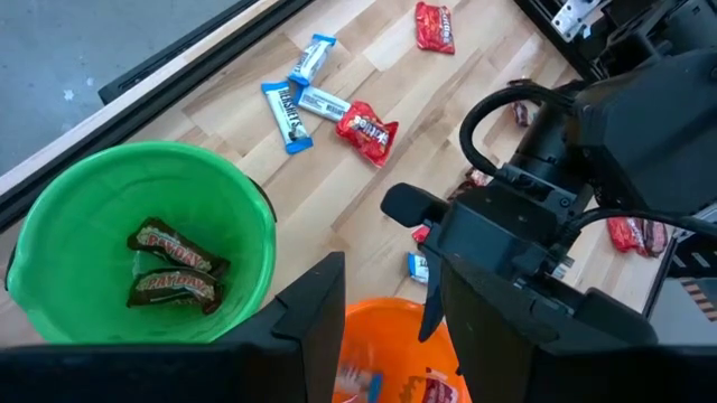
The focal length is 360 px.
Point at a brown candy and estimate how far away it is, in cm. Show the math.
Location: (158, 240)
Opposite edges: (137, 231), (228, 262)
Apparent size = sqrt((228 - 137)**2 + (262 - 231)**2) = 96 px
Actual size ~ 9.2 cm
Distance = focal length * actual size / apparent size = 360 * 9.2 / 96 = 34.5 cm
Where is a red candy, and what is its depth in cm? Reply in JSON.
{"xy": [434, 31], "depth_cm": 55.9}
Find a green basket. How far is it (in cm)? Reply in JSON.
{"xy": [168, 180], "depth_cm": 32.1}
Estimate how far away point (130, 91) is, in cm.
40.0
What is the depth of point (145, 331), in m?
0.305
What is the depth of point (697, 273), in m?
0.820
